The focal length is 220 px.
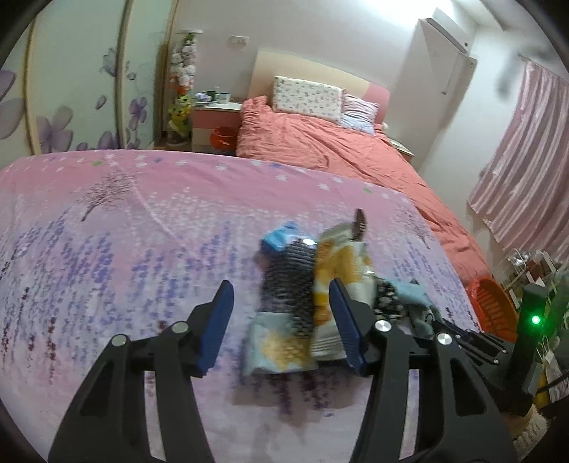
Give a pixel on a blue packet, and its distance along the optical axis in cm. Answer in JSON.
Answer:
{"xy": [279, 239], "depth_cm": 24.6}

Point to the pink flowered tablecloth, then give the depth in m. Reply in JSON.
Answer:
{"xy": [107, 249], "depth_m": 0.194}

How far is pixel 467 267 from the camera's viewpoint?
2.629 feet

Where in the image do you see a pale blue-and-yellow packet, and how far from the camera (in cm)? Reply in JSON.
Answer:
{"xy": [277, 349], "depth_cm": 15.2}

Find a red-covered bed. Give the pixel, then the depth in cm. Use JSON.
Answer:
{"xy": [338, 150], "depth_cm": 137.0}

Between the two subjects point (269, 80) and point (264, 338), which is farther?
point (269, 80)

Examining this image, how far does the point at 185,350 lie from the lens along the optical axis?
0.212ft

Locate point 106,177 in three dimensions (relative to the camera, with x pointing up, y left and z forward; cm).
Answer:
(9.6, 30.5, 27.8)

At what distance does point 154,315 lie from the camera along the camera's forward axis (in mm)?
166

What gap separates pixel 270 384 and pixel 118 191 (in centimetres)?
32.7

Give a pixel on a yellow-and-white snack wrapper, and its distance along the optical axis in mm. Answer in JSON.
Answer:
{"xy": [341, 271], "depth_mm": 185}

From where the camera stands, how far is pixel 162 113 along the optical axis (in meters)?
1.731

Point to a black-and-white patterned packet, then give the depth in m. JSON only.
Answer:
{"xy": [288, 281], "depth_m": 0.201}

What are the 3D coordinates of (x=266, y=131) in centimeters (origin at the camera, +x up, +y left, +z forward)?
(62.3, 10.6, 125.0)

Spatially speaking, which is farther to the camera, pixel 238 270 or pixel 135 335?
pixel 238 270

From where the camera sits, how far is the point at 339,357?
13.0cm

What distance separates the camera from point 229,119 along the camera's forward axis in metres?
1.691

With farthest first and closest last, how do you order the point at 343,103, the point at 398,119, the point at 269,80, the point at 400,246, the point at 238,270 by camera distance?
1. the point at 398,119
2. the point at 343,103
3. the point at 269,80
4. the point at 400,246
5. the point at 238,270

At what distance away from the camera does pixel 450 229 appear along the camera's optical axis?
3.372ft

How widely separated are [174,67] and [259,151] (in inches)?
54.02

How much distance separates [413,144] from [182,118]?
288.1 cm

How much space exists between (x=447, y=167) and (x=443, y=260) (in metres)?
2.965

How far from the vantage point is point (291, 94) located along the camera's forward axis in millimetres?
1686
